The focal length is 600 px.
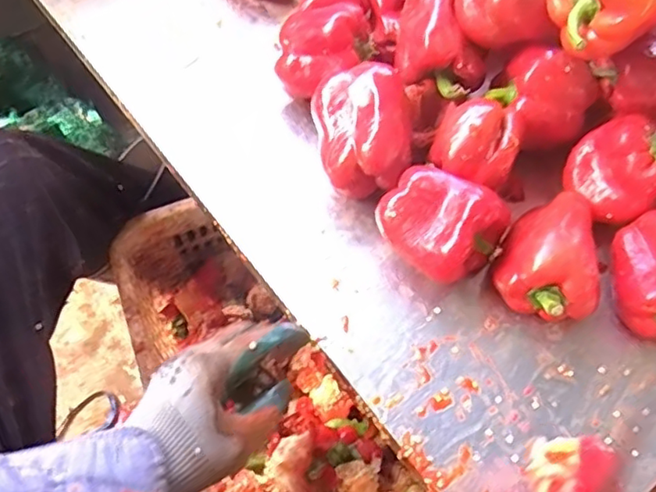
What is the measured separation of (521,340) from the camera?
0.503 metres

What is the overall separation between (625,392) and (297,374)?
1.024 ft

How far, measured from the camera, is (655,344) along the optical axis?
49.8 centimetres

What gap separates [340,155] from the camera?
0.516 meters

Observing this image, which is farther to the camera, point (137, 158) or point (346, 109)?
point (137, 158)

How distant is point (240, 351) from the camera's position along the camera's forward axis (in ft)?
1.374

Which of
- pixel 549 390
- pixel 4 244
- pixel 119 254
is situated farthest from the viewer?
pixel 119 254

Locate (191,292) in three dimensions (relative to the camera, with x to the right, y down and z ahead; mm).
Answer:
(-173, 59, 760)

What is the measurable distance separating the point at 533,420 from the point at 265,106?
1.259 ft

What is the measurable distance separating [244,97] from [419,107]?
0.179 meters

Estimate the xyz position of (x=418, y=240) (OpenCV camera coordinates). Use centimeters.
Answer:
(7.4, -0.5, 48.8)

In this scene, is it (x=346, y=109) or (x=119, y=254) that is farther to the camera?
(x=119, y=254)

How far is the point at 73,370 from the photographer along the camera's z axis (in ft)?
2.846

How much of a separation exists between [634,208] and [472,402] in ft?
0.721

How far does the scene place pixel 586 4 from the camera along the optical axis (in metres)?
0.478

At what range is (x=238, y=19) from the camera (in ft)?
2.185

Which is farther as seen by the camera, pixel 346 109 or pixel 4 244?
pixel 346 109

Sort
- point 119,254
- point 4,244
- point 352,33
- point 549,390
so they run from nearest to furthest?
point 4,244
point 549,390
point 352,33
point 119,254

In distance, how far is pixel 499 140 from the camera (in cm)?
50.6

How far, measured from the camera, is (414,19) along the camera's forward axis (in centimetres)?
55.6

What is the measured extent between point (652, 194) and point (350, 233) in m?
0.258

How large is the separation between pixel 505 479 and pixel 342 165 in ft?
0.918

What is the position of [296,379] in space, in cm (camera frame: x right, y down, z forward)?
(-3.3, 14.1, 63.1)
